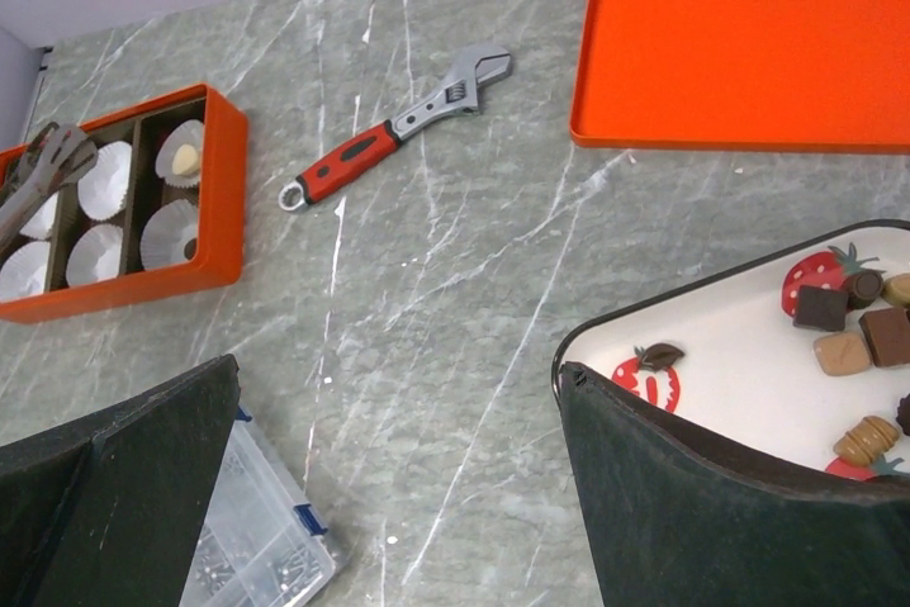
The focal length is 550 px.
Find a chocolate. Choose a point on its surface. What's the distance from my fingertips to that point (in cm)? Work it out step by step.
Where the fingertips would meet: at (394, 371), depth ≈ 14.9 cm
Chocolate: at (885, 323), depth ≈ 34.0 cm
Forward = object depth - fingertip depth = 34.0 - 14.9 = 19.1 cm
Right of the fingertips ≈ 29.9 cm
Down from the fingertips ≈ -0.5 cm
Distance = sqrt(forward^2 + right^2 + down^2) = sqrt(19.1^2 + 29.9^2 + (-0.5)^2) = 35.5 cm
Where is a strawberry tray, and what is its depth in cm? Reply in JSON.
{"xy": [747, 385], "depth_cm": 37.1}
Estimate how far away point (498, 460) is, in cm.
41.7
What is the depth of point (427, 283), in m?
0.475
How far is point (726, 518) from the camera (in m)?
0.068
